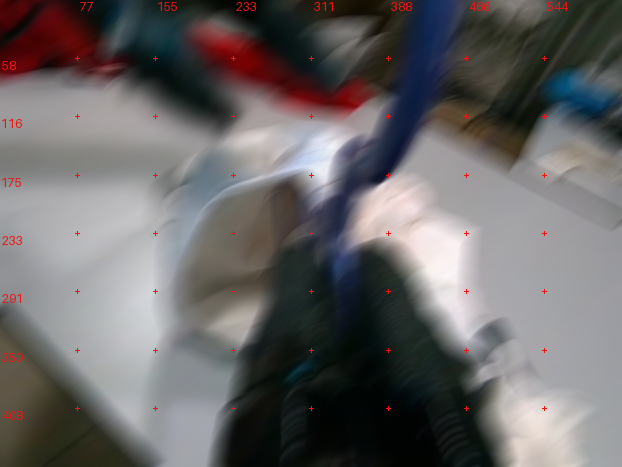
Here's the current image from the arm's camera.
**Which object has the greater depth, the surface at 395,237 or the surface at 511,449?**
surface at 395,237

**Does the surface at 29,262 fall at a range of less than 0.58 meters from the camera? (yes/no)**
Yes.

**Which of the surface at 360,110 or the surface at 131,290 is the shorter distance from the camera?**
surface at 131,290

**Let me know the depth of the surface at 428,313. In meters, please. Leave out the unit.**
0.069

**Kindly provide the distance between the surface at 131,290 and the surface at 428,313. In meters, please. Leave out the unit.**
0.262

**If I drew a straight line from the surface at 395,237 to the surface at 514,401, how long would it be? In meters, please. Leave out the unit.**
0.184

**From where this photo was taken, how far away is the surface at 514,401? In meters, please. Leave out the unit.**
0.259

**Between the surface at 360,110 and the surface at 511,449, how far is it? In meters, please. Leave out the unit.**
0.618

